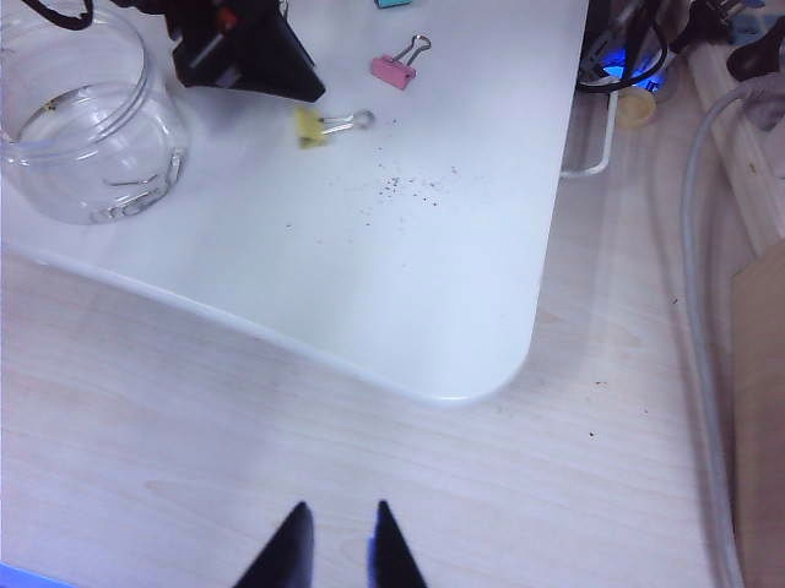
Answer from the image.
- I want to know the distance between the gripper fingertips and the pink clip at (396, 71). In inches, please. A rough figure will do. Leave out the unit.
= 13
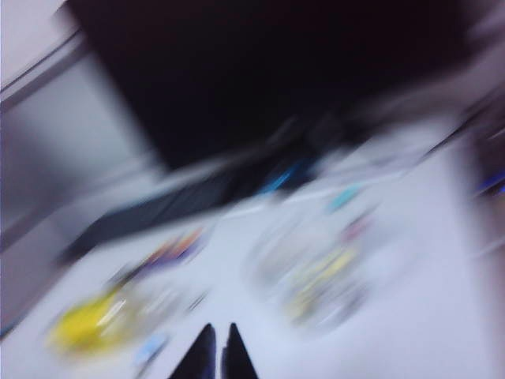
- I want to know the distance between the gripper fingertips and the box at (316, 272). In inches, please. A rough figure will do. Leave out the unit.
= 12
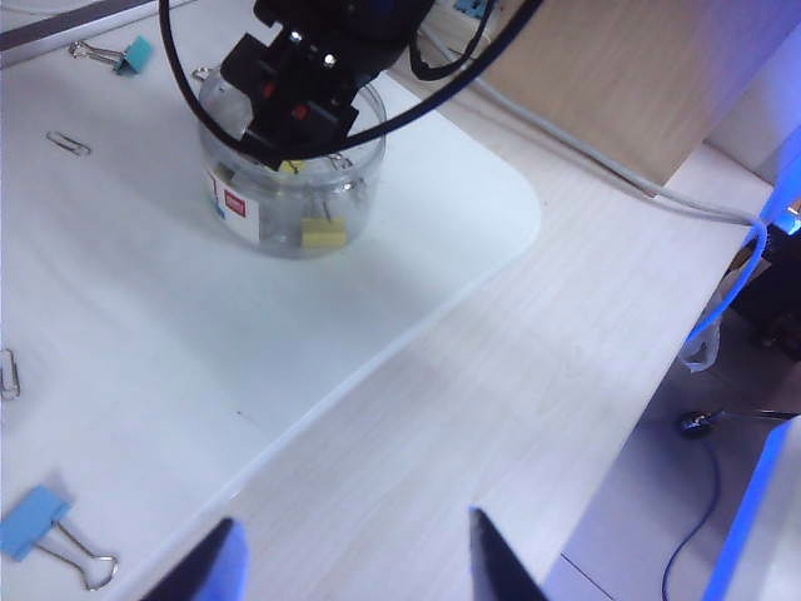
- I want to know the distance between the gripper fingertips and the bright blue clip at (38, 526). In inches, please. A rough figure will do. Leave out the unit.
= 8
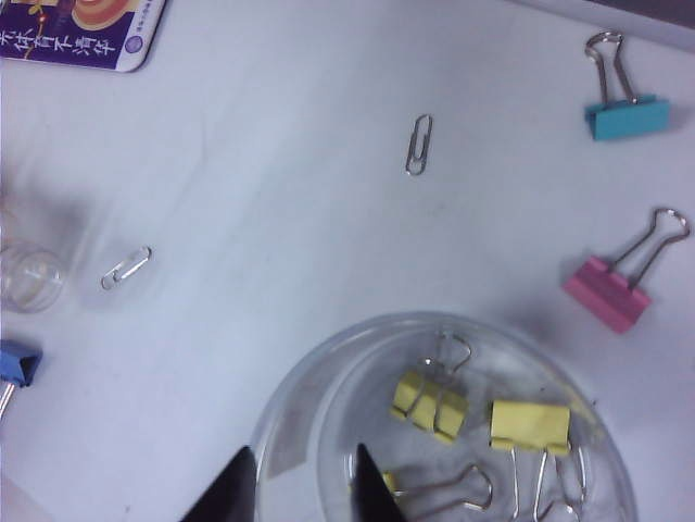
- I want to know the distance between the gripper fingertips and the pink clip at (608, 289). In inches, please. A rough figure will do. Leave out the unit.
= 5
